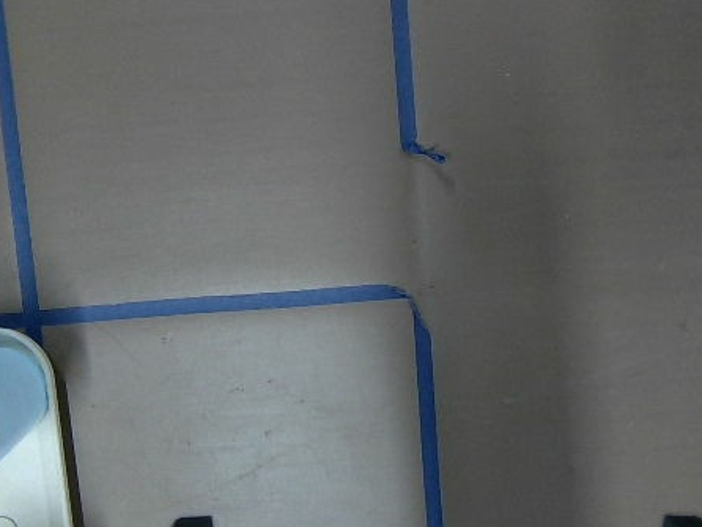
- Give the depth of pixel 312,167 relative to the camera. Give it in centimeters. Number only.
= 44
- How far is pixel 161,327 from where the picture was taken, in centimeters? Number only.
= 46
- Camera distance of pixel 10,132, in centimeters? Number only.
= 45
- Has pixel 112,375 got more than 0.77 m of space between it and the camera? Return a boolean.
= False
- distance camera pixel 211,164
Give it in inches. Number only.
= 18
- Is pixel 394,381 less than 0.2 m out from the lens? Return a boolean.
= False
